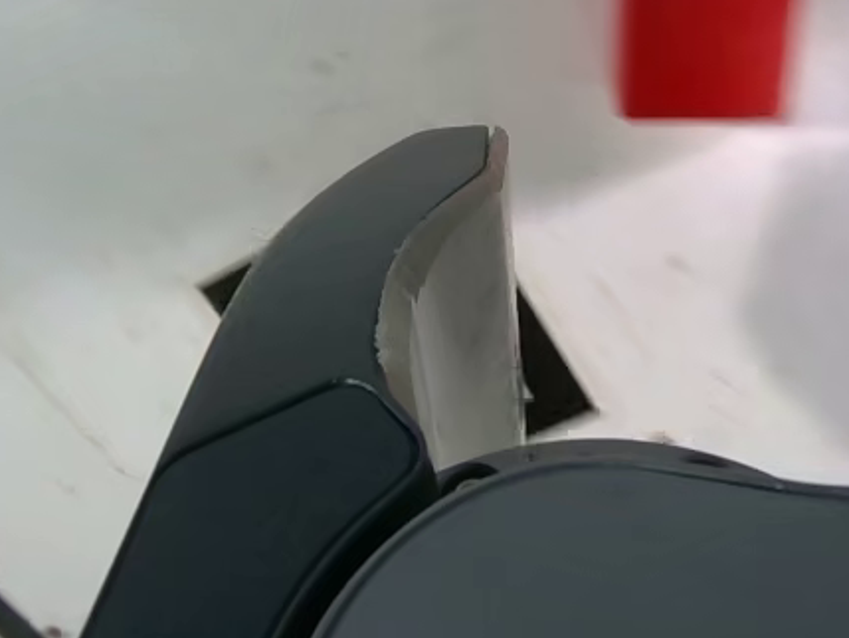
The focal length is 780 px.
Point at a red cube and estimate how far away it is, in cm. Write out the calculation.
Position in the image: (705, 10)
Endpoints: (620, 31), (788, 31)
Span in pixels = 788 - 620 = 168 px
Real span ≈ 3.9 cm
Distance = focal length * real span / span in pixels = 780 * 3.9 / 168 = 18.1 cm
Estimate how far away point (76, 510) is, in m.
0.303
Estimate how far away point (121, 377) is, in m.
0.277
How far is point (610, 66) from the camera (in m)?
0.223
